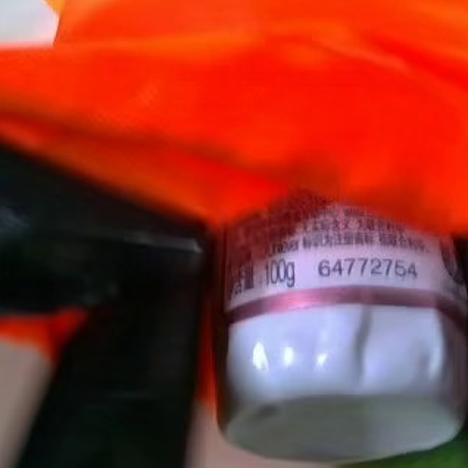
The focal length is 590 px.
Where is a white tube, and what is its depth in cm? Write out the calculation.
Position in the image: (342, 331)
Opposite edges: (215, 330), (467, 330)
Size in pixels = 467 - 215 = 252 px
Physical size: about 3.0 cm
Distance from the camera = focal length * physical size / size in pixels = 590 * 3.0 / 252 = 7.0 cm
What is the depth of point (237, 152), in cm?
7.1
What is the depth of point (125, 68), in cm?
6.8
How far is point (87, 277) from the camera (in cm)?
6.9
